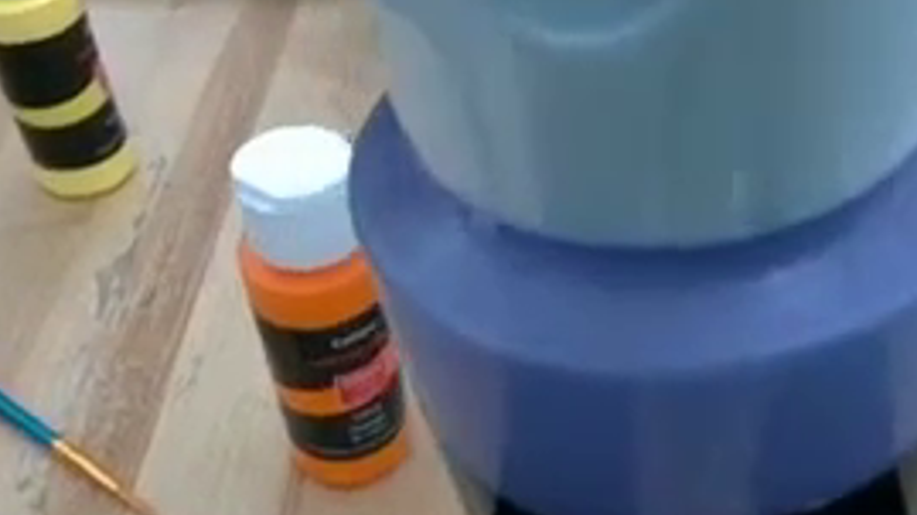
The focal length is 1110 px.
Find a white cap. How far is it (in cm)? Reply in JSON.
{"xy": [291, 162], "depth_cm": 24.4}
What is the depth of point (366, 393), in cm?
28.4
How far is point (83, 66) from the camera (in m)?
0.363
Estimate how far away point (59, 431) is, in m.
0.319
